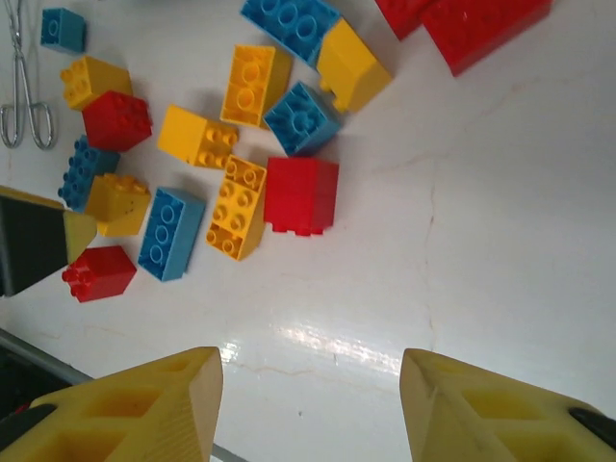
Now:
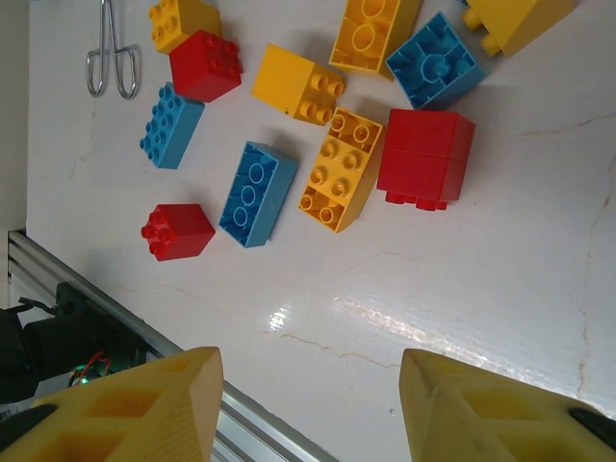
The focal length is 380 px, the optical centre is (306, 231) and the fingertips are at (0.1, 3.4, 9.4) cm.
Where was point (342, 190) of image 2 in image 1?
[238, 224]
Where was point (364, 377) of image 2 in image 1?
[276, 387]
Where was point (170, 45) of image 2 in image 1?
[82, 103]
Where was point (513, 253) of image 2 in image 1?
[376, 266]
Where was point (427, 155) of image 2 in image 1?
[298, 193]
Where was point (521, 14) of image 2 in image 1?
[351, 85]
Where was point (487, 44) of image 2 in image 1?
[337, 104]
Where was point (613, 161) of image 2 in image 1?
[432, 189]
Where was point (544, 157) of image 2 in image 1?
[389, 188]
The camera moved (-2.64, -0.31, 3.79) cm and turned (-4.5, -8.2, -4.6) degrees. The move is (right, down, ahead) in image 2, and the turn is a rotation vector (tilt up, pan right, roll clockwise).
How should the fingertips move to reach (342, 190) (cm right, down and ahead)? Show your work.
Same point in image 1: (238, 224)
Lens distortion: small
Without the rotation = (238, 224) rotated by (4.5, 8.2, 4.6) degrees = (295, 191)
Parallax in x = 295 − 342 = -47 px
Pixels from centre = 295 − 306 = -11 px
Depth = (focal length × move right − pixels from centre × move ahead) ÷ parallax = (380 × (-2.64) − (-11) × 3.79) ÷ (-47) = (-1003.2 − (-41.69)) ÷ (-47) = -961.51 ÷ (-47) = 20.5 cm
Right of the camera = (x − centre x) × depth ÷ focal length = (342 − 306) × 20.5 ÷ 380 = 1.9 cm
Down from the camera = (y − centre y) × depth ÷ focal length = (190 − 231) × 20.5 ÷ 380 = -2.2 cm
Offset = (right, down, depth) − fingertips = (1.9, -2.2, 20.5) − (0.1, 3.4, 9.4) = (1.8, -5.6, 11.1) cm
Is that point where the fingertips would close? no
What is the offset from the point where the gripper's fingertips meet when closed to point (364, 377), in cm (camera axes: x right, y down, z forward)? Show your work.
Same point in image 1: (276, 387)
Lens distortion: small
Without the rotation = (276, 387) rotated by (4.5, 8.2, 4.6) degrees = (320, 352)
Parallax in x = 320 − 364 = -44 px
Pixels from centre = 320 − 306 = 14 px
Depth = (focal length × move right − pixels from centre × move ahead) ÷ parallax = (380 × (-2.64) − 14 × 3.79) ÷ (-44) = (-1003.2 − 53.06) ÷ (-44) = -1056.26 ÷ (-44) = 24.0 cm
Right of the camera = (x − centre x) × depth ÷ focal length = (364 − 306) × 24.0 ÷ 380 = 3.7 cm
Down from the camera = (y − centre y) × depth ÷ focal length = (377 − 231) × 24.0 ÷ 380 = 9.2 cm
Offset = (right, down, depth) − fingertips = (3.7, 9.2, 24.0) − (0.1, 3.4, 9.4) = (3.6, 5.8, 14.6) cm
Is that point where the fingertips would close? no
